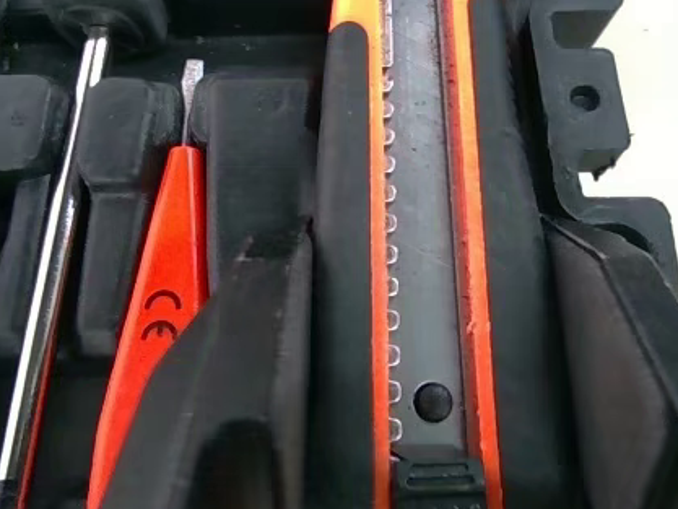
Depth to the spot at (52, 469), please. In millimeters, please. No need to be exact.
100 mm

How far is the utility knife located at (417, 238) from where the picture was taken, in millimeters? No need to be exact.
90 mm

distance from the spot at (499, 441) to the utility knife located at (417, 238), in millimeters? No need to be exact.
29 mm

Say whether the spot at (207, 116) is located less than 160 mm from the camera that shot this. True or false?
true

